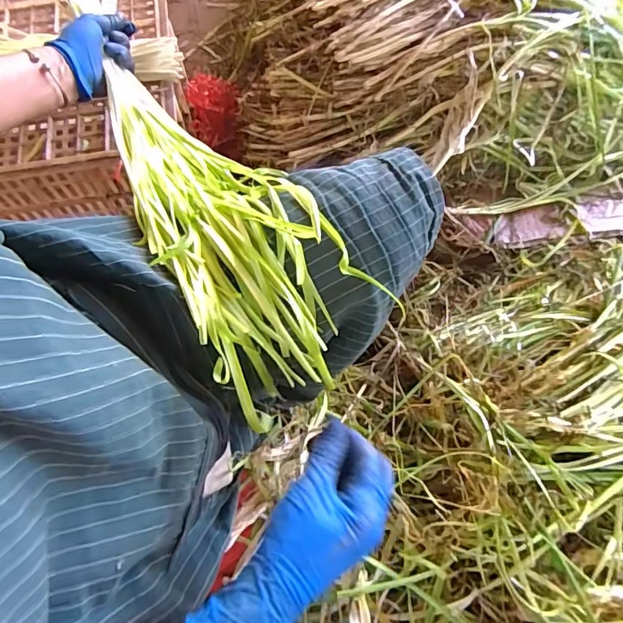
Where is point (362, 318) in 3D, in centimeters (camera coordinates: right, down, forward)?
(4.3, 0.4, 40.3)

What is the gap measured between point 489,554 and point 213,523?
11.09 inches

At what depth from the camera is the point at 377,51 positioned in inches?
21.74

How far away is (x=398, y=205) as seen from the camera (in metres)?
0.370

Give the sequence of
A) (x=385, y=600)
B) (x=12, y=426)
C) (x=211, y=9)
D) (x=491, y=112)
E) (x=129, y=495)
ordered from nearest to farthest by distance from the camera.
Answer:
(x=12, y=426)
(x=129, y=495)
(x=385, y=600)
(x=491, y=112)
(x=211, y=9)

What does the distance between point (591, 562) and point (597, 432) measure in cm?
12.9

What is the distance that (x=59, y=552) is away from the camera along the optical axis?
0.941ft

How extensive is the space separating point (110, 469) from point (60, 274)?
0.501 ft

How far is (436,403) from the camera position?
1.819ft

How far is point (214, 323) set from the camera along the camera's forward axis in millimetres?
339

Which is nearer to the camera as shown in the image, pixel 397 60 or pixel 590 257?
pixel 397 60

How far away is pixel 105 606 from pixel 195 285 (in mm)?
226

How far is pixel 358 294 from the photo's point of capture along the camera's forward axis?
0.375 m

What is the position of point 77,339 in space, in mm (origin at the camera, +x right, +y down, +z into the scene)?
(-142, 16, 272)

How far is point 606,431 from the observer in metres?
0.528

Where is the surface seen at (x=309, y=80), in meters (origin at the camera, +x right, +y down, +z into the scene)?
(-0.003, -0.319, 0.608)

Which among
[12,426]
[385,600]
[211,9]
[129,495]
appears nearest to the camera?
[12,426]

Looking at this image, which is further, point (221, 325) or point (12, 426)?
point (221, 325)

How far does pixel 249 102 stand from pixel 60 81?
11.93 inches

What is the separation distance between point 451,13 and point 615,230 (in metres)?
0.377

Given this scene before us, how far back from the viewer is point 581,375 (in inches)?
21.68

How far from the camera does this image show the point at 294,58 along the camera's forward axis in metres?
0.583
